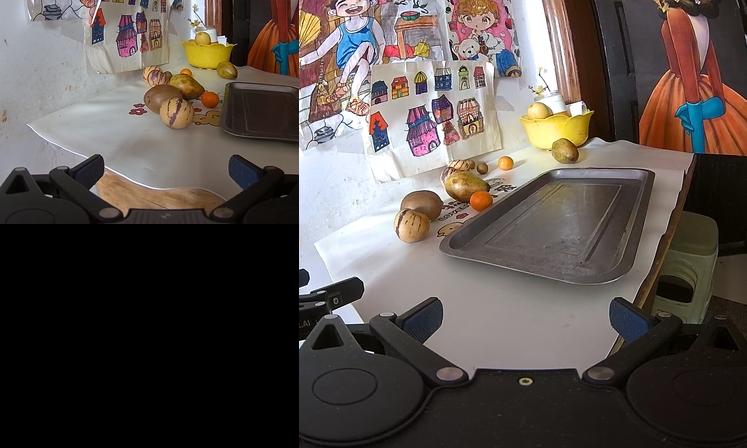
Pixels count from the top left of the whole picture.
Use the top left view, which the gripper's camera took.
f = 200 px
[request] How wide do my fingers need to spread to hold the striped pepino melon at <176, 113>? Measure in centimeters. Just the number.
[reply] 4.6
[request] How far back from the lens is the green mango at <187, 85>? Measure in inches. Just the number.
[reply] 14.6
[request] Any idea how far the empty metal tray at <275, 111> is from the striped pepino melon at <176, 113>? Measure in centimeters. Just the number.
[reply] 21.5
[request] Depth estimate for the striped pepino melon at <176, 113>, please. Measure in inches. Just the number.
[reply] 9.9
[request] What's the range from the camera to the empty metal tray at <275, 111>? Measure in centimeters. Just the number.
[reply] 33.6
